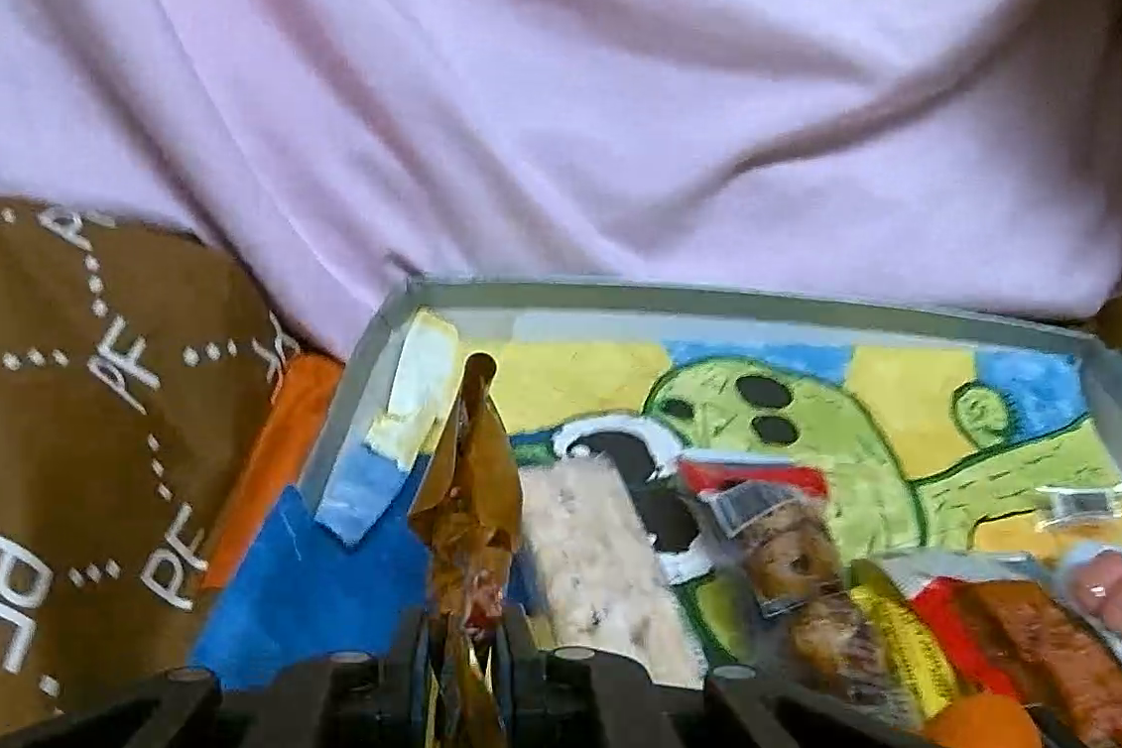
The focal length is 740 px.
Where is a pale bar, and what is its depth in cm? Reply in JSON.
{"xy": [604, 562], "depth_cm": 19.7}
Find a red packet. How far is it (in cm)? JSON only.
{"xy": [1051, 652], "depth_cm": 14.9}
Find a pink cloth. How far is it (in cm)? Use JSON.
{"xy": [455, 37], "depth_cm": 28.0}
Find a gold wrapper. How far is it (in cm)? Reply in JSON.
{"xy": [470, 513], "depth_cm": 14.3}
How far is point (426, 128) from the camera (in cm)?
28.5
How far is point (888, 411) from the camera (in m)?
0.28
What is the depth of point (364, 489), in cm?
24.7
